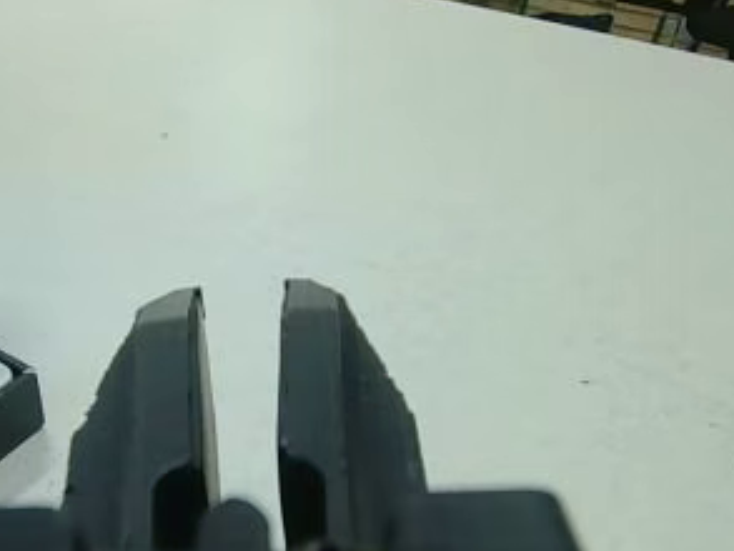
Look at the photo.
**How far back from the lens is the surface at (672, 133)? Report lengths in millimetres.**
approximately 471 mm

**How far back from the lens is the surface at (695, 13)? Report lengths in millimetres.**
approximately 2182 mm

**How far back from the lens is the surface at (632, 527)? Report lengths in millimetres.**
approximately 205 mm

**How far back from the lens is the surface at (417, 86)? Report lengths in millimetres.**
approximately 493 mm

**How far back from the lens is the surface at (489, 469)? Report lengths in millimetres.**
approximately 213 mm

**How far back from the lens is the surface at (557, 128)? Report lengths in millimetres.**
approximately 458 mm

